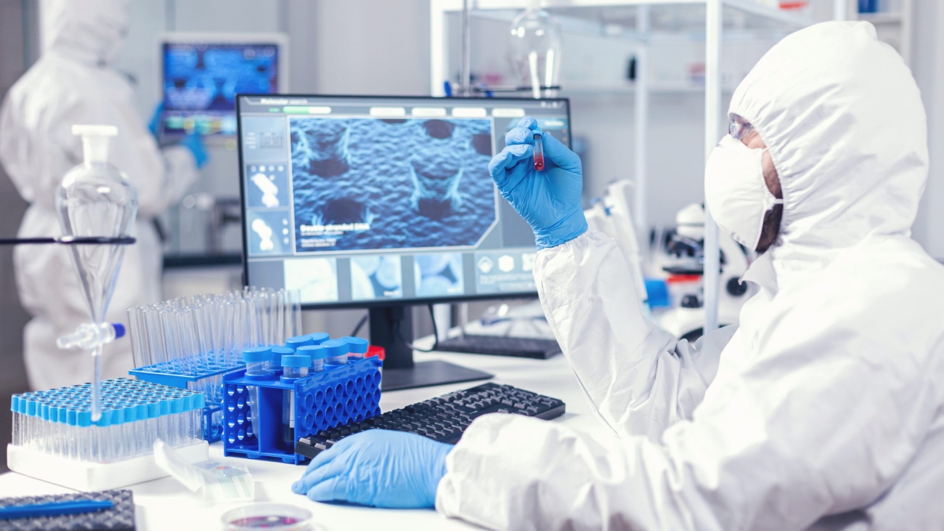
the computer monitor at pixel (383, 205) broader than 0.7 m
No.
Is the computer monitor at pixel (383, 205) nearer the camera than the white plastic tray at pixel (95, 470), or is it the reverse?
The white plastic tray is closer.
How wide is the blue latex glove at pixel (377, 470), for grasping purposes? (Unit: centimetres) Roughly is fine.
Close to 8 cm.
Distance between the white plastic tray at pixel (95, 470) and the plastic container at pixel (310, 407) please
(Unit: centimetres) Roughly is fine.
My estimate is 26 cm.
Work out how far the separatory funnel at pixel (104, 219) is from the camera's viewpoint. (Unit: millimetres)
It's 1412 mm away.
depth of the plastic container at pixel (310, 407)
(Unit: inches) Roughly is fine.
It's roughly 60 in from the lens.
